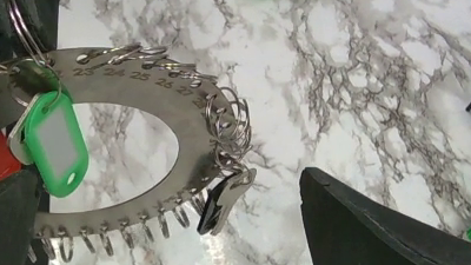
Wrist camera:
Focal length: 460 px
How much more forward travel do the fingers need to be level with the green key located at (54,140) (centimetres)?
I'd say 1.7 centimetres.

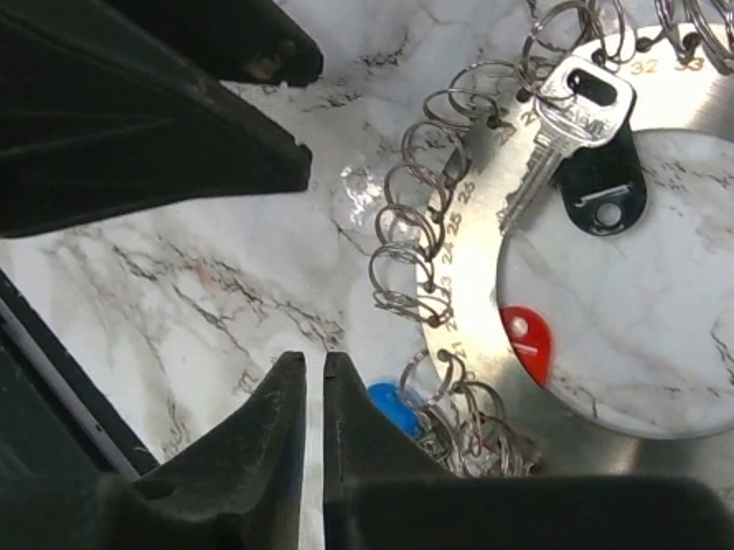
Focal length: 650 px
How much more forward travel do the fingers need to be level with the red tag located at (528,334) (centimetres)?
I'd say 3.6 centimetres.

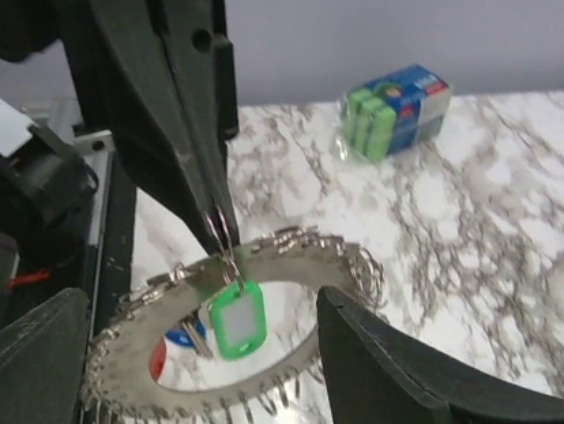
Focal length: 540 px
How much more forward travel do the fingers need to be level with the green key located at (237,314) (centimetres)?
I'd say 2.5 centimetres.

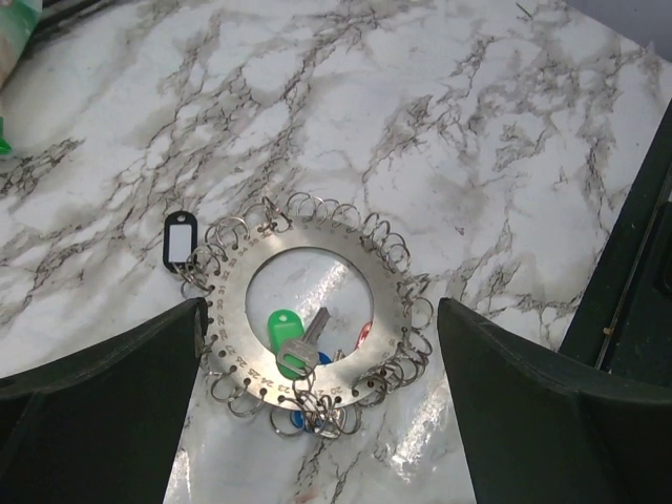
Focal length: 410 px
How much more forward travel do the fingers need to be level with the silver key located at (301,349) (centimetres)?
I'd say 4.1 centimetres.

